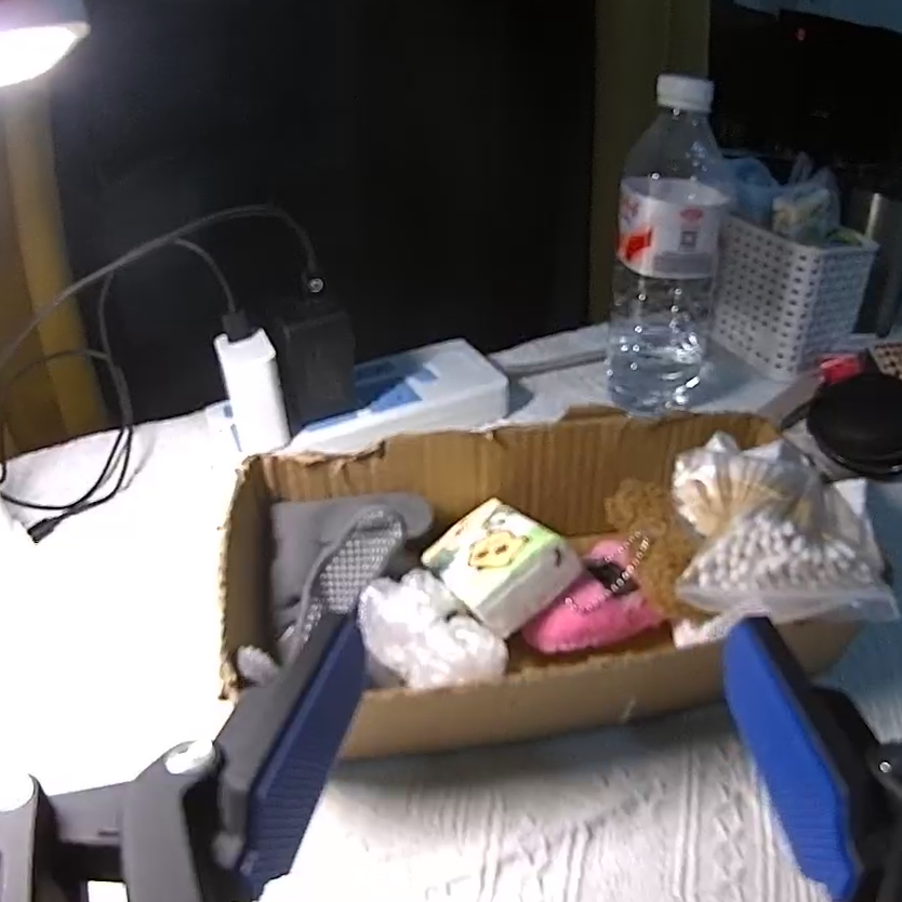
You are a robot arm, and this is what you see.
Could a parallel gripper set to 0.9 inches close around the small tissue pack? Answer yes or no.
No

